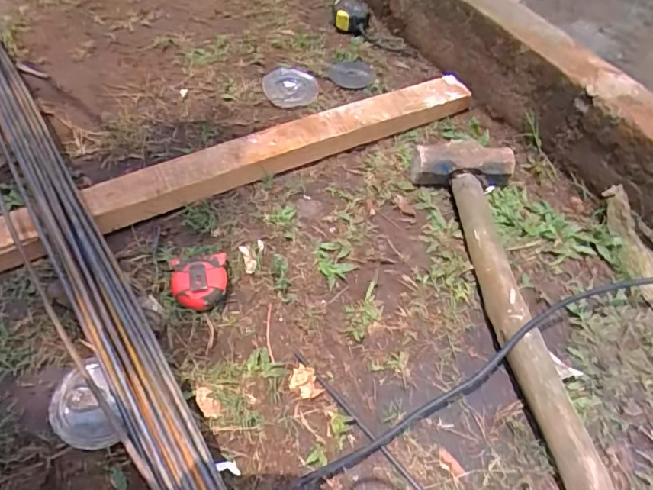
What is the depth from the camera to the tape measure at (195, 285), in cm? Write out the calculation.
Edges: (199, 256), (199, 311)
Physical size across the view ≈ 6.3 cm
Size in pixels = 311 - 256 = 55 px
Focal length ≈ 490 px
Depth = focal length * physical size / size in pixels = 490 * 6.3 / 55 = 56.1 cm
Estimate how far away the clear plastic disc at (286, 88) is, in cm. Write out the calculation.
Edges: (262, 88), (318, 88)
Physical size across the view ≈ 9.1 cm
Size in pixels = 318 - 262 = 56 px
Depth = focal length * physical size / size in pixels = 490 * 9.1 / 56 = 79.6 cm
